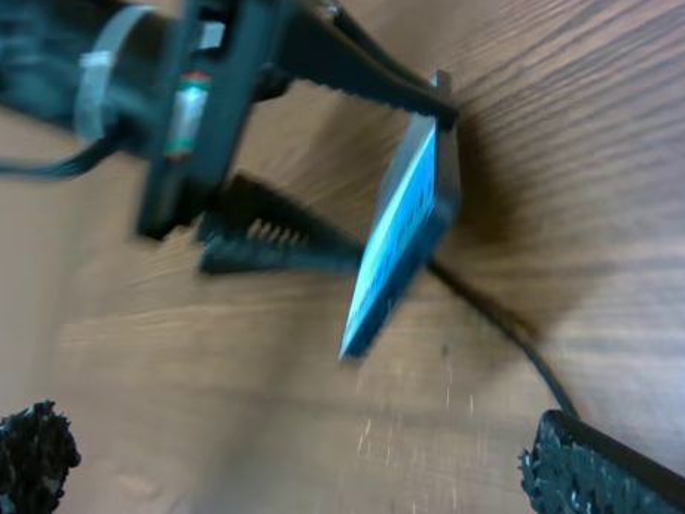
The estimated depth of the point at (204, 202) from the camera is 205 mm.
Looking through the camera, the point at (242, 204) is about 232 mm away.
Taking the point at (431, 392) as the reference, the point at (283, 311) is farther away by 109 mm.
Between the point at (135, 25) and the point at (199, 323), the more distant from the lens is the point at (199, 323).
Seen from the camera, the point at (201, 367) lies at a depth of 426 mm.
